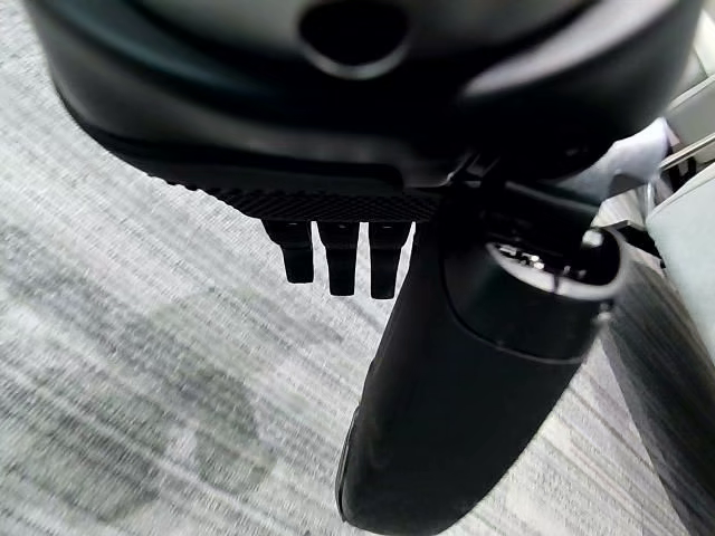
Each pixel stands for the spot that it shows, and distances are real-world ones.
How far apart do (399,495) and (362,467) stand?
0.034ft

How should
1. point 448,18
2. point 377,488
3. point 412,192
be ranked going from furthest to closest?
point 377,488, point 412,192, point 448,18

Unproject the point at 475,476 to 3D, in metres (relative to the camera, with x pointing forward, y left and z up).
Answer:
(0.070, -0.021, -0.041)

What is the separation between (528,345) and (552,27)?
4.3 cm

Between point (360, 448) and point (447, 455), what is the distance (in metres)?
0.024

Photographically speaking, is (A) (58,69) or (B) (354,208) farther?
(B) (354,208)

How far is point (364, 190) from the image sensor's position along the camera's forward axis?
6.2cm

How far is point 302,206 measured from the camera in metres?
0.076

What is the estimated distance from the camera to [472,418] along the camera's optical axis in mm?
64

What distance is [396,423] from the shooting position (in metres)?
0.072

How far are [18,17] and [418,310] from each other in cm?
34.9

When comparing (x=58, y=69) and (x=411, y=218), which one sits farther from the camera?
(x=411, y=218)

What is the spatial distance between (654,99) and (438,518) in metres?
0.090

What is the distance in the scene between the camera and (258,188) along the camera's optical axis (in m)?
0.063

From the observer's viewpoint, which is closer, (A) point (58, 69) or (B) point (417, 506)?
(A) point (58, 69)

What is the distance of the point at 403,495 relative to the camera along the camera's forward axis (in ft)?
0.259

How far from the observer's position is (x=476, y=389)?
0.061 meters

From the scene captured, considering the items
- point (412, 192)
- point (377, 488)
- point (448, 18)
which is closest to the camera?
point (448, 18)

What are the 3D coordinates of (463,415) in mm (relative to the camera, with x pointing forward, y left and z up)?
(64, -17, -26)

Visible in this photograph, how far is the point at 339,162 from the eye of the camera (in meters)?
0.053

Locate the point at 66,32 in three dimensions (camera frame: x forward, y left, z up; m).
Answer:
(0.039, 0.037, 0.030)

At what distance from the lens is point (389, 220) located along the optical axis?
8.3cm
